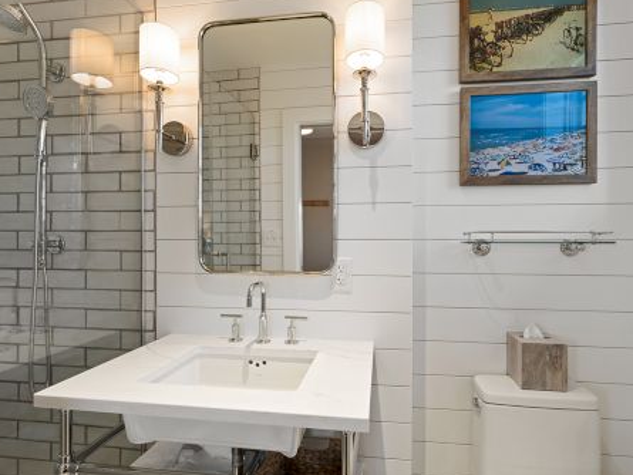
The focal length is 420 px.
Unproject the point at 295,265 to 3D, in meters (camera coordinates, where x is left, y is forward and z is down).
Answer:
(0.08, 1.68, 0.11)

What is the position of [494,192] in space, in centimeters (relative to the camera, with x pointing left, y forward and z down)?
(-72, 166, -18)

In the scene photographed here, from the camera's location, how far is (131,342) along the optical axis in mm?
1801

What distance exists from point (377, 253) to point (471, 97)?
73 cm

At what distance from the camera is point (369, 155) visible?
1634 millimetres

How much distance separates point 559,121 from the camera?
160 cm

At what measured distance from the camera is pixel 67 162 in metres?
1.53

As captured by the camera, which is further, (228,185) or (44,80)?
(228,185)

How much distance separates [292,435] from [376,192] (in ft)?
3.01

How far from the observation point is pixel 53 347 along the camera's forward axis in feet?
4.82

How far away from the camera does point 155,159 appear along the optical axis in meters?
1.85

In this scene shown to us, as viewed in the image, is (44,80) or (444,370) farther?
(444,370)

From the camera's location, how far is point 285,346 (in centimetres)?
158

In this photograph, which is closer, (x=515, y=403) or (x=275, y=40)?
(x=515, y=403)

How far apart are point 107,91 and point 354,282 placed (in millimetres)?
1222

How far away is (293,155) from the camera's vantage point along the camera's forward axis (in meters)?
1.67

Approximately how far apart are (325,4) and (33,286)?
145 centimetres

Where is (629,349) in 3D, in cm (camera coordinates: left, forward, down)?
(-120, 156, 43)

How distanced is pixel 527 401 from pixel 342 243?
869mm

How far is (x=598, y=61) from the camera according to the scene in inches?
62.7

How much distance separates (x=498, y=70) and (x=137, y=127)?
1.52m
